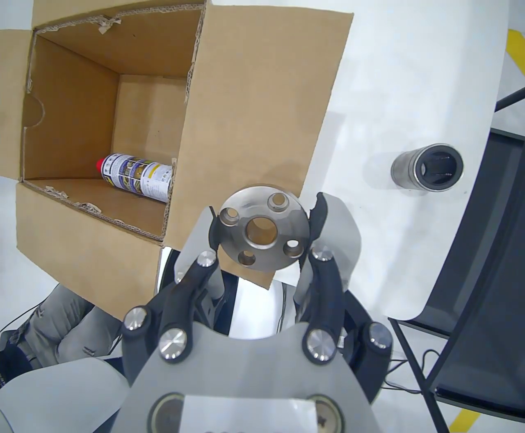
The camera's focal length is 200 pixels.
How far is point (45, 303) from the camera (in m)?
0.729
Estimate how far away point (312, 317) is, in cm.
6.2
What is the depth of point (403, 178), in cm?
23.3
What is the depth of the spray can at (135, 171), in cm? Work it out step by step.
Actual size ≈ 6.0 cm
Endpoints: (129, 192), (139, 158)
Apparent size = √((139 − 129)² + (192 − 158)²) = 35 px
Distance from the camera = focal length × actual size ÷ apparent size = 200 × 6.0 ÷ 35 = 34.3 cm
